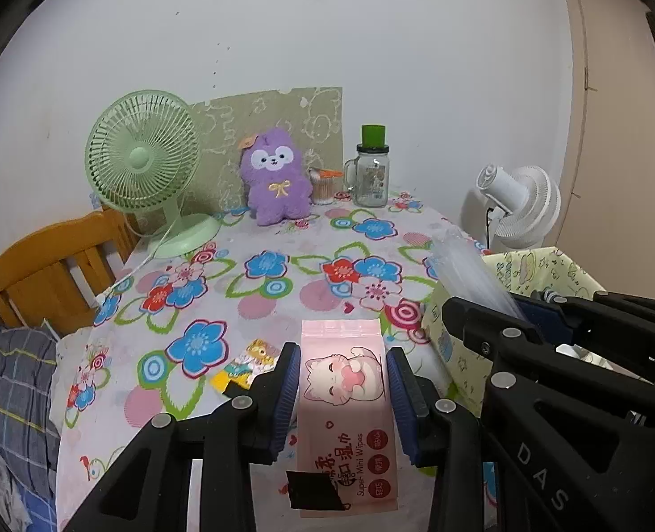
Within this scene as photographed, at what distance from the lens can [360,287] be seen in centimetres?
37.8

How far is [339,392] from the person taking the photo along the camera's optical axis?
0.106m

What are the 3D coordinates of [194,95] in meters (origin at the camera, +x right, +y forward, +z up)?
(-0.306, 0.486, 0.391)

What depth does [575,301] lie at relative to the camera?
8.6 centimetres

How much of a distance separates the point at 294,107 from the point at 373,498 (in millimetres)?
690

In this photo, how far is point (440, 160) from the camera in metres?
0.750

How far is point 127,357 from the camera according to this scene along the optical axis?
0.915 feet

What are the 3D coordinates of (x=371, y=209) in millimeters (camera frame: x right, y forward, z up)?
(99, 610, 130)

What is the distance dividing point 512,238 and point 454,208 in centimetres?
23.4

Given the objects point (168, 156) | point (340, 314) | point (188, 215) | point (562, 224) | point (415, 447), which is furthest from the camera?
point (562, 224)

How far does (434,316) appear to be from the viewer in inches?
10.45

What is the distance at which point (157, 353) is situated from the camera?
28.6cm

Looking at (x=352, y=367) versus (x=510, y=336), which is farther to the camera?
(x=352, y=367)

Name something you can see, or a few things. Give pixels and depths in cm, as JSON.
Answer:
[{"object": "desk", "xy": [294, 254], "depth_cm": 46.2}, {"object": "pink wipes pack", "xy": [345, 416], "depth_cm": 9.9}]

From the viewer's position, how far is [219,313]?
34.8cm

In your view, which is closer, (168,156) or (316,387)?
(316,387)

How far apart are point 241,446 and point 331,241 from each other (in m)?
0.440

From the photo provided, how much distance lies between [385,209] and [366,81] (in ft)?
1.128
